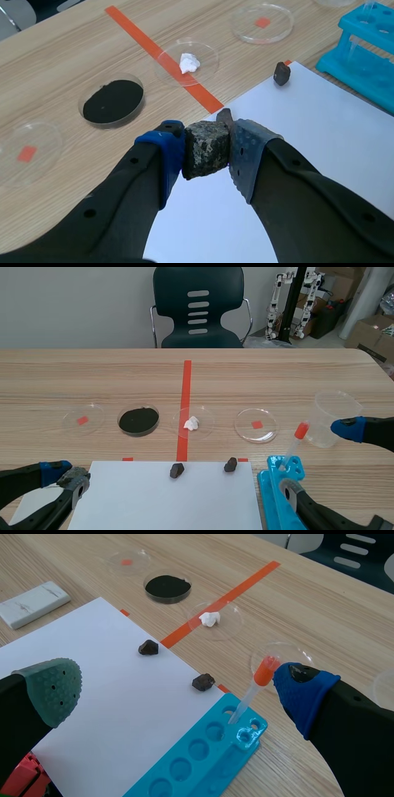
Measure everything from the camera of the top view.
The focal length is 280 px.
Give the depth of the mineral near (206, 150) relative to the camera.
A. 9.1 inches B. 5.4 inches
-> B
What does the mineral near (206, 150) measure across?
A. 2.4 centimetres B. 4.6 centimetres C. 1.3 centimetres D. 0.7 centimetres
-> A
